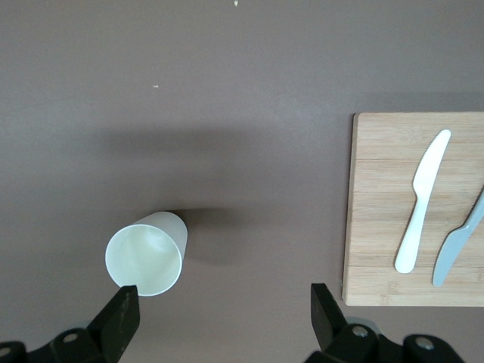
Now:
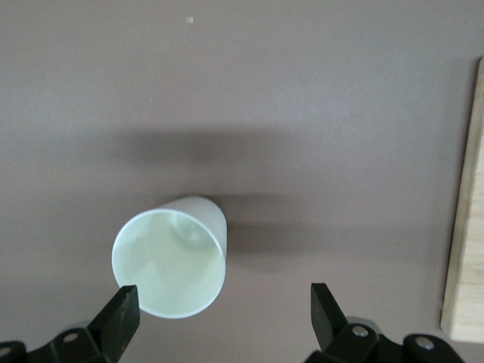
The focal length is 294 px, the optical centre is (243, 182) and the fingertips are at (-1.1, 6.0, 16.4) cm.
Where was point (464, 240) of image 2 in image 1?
[350, 237]
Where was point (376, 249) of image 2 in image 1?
[295, 245]
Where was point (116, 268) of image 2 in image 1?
[109, 269]
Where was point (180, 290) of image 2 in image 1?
[152, 279]
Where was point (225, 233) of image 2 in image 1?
[185, 238]
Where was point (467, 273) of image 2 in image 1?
[353, 259]
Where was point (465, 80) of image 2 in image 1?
[346, 128]
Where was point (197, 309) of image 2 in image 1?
[163, 290]
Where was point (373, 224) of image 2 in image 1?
[293, 228]
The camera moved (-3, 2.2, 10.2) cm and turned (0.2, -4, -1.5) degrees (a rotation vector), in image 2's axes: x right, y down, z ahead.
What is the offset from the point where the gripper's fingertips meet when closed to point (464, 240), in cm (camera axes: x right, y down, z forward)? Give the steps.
In image 1: (350, 237)
Lens distortion: small
Without the rotation = (350, 237) rotated by (-0.2, 4, 1.5) degrees = (372, 243)
Parallax in x = 372 - 464 = -92 px
Pixels from centre = 372 - 243 = 129 px
Depth = (focal length * move right - pixels from centre * move ahead) / parallax = (294 * (-3) - 129 * 10.2) / (-92) = (-882 - 1315.8) / (-92) = -2197.8 / (-92) = 23.9 cm
Right of the camera ≈ 18.2 cm
Down from the camera ≈ 4.8 cm
Offset = (right, down, depth) - fingertips = (18.2, 4.8, 23.9) - (-1.1, 6.0, 16.4) = (19.3, -1.2, 7.5) cm
Between the fingers? no
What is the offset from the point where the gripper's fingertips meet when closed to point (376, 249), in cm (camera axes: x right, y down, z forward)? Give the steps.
In image 1: (295, 245)
Lens distortion: small
Without the rotation = (295, 245) rotated by (-0.2, 4, 1.5) degrees = (315, 249)
Parallax in x = 315 - 376 = -61 px
Pixels from centre = 315 - 243 = 72 px
Depth = (focal length * move right - pixels from centre * move ahead) / parallax = (294 * (-3) - 72 * 10.2) / (-61) = (-882 - 734.4) / (-61) = -1616.4 / (-61) = 26.5 cm
Right of the camera = (x - centre x) * depth / focal length = (376 - 243) * 26.5 / 294 = 12.0 cm
Down from the camera = (y - centre y) * depth / focal length = (249 - 182) * 26.5 / 294 = 6.0 cm
Offset = (right, down, depth) - fingertips = (12.0, 6.0, 26.5) - (-1.1, 6.0, 16.4) = (13.1, 0.0, 10.1) cm
Between the fingers? no
